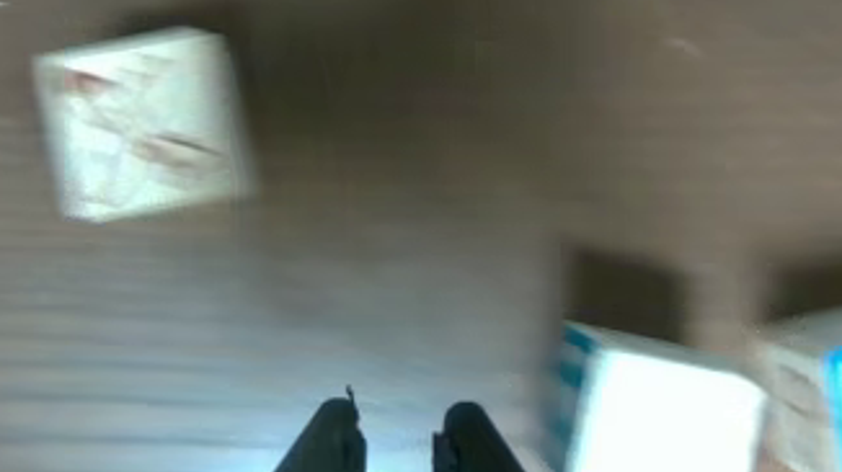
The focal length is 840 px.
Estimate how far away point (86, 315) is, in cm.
17.8
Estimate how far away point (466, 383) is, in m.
0.18
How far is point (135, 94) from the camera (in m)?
0.15
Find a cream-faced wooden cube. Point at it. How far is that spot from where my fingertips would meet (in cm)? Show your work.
Where the fingertips would meet: pixel (393, 446), depth: about 9.5 cm
Cream-faced wooden cube: pixel (140, 96), depth: about 15.2 cm
Forward = object depth - fingertip depth = 15.2 - 9.5 = 5.7 cm
Right of the fingertips: about -4.6 cm
Down from the fingertips: about -4.3 cm
Distance = sqrt(forward^2 + right^2 + down^2) = sqrt(5.7^2 + (-4.6)^2 + (-4.3)^2) = 8.5 cm
